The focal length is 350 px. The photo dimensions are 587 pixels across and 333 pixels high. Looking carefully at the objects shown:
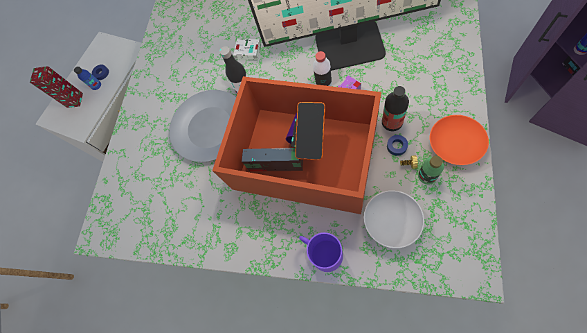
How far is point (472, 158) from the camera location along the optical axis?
98.2 centimetres

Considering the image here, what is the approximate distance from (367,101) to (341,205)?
0.30 metres

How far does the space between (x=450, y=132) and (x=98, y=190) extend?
1.14 m

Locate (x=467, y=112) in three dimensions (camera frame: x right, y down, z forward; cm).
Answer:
(52.9, -16.5, 105.2)

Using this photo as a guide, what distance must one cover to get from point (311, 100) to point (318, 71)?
10.8cm

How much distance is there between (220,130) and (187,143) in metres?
0.12

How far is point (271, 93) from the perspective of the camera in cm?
104.5

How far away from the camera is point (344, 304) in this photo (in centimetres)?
159.3

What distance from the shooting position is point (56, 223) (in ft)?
6.49

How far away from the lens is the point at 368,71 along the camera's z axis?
1157 mm

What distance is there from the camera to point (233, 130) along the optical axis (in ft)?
3.22

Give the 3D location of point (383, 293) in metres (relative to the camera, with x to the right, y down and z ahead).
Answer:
(0.414, 0.579, 1.585)

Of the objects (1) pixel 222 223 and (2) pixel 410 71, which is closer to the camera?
(1) pixel 222 223

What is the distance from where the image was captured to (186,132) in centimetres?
117.5

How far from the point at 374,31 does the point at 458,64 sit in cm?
30.1

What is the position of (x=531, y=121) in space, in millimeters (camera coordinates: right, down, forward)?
(1201, -228, 1743)

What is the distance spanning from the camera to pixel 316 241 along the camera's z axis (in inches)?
36.86

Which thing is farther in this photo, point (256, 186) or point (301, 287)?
point (301, 287)

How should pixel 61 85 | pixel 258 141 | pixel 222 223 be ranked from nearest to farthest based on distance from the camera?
pixel 222 223 < pixel 258 141 < pixel 61 85

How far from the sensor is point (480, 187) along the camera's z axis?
96.6 centimetres

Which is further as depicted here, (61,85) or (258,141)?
(61,85)

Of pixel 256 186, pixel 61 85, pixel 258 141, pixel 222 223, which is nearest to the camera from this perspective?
pixel 256 186

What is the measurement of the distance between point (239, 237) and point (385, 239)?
0.42 m
